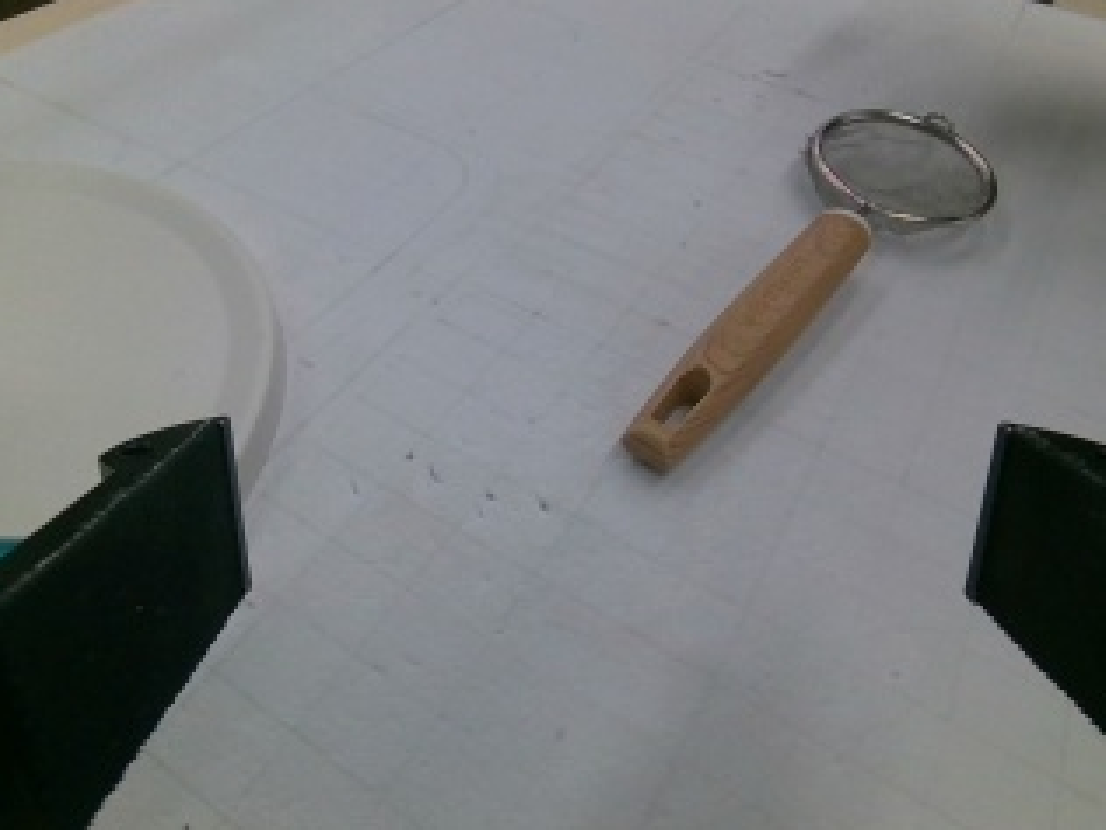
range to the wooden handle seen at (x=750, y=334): 22 centimeters
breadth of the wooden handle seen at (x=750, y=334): 2 centimeters
